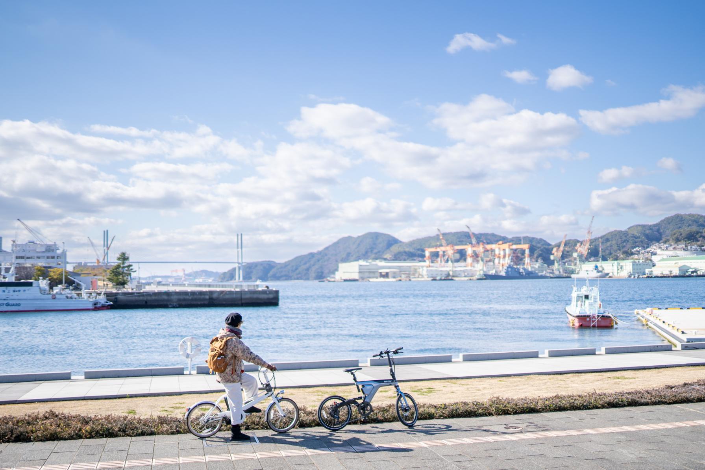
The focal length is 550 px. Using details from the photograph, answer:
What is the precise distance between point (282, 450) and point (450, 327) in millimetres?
40816

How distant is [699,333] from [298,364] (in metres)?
24.3

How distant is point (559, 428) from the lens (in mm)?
8164

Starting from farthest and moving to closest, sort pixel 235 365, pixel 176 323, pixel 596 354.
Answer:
pixel 176 323 > pixel 596 354 > pixel 235 365

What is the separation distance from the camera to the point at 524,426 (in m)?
8.30

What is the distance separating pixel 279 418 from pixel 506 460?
316 cm

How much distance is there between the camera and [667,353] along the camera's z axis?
59.3ft

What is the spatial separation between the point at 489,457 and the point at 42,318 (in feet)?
225

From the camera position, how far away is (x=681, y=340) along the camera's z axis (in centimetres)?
2714

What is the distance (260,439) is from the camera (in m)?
7.61

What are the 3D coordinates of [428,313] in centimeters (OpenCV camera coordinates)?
(876, 906, 6412)

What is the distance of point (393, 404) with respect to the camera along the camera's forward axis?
30.2 ft

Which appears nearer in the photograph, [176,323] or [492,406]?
[492,406]

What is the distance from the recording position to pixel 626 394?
10.2 meters

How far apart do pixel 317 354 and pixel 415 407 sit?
73.8ft

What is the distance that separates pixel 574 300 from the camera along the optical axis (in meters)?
48.6

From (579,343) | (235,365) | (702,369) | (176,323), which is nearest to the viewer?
(235,365)

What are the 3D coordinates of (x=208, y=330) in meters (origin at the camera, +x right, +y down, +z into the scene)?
(-12.71, 8.40, 48.69)

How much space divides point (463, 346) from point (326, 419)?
1000 inches

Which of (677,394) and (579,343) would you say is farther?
(579,343)

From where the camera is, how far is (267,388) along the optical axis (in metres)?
7.62

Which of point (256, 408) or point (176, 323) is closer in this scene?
point (256, 408)

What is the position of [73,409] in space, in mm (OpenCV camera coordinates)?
(-5308, 3313, 10523)
